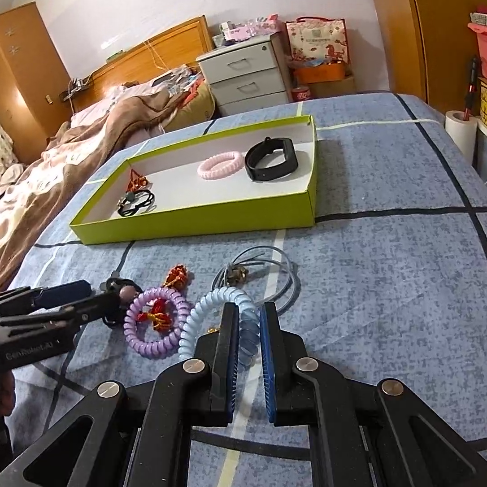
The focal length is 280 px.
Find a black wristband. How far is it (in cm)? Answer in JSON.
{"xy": [259, 175], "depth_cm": 25.8}
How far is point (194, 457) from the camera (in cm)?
11.1
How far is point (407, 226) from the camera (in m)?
0.17
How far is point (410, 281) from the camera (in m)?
0.14
